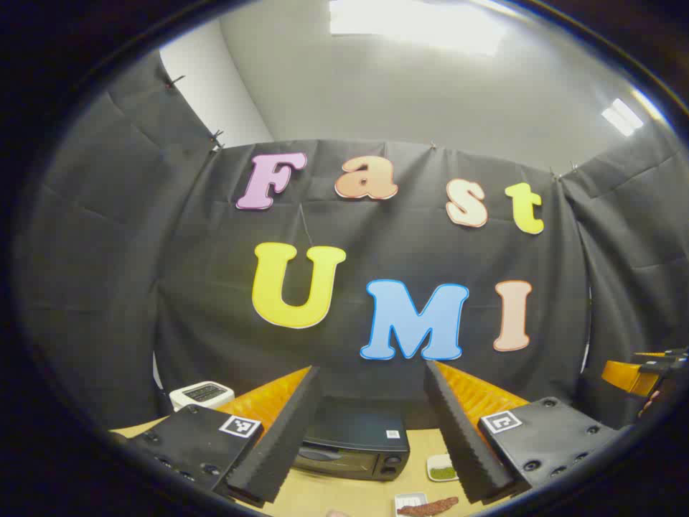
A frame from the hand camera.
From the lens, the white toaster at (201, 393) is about 49.2 centimeters away.
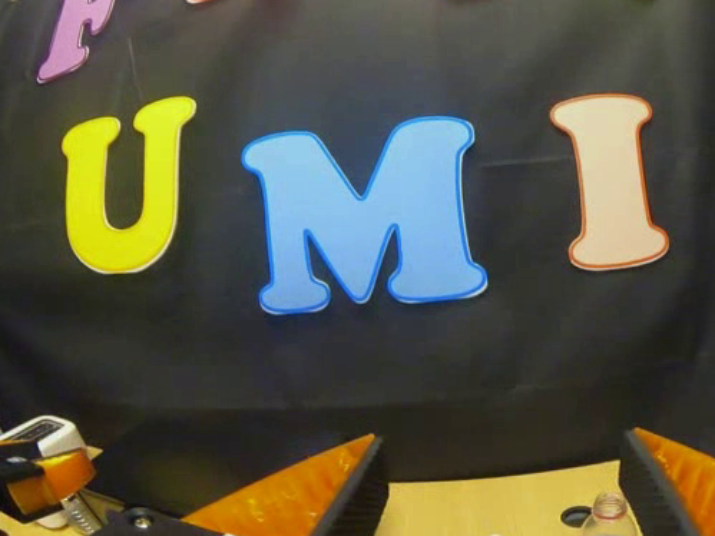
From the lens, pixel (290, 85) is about 66.4 centimeters away.
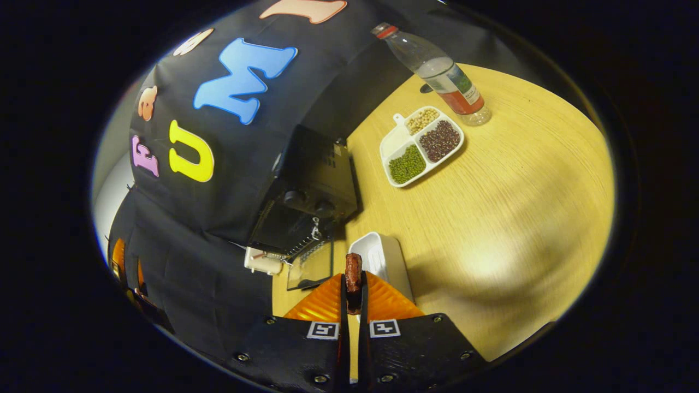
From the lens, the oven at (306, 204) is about 32.7 centimeters away.
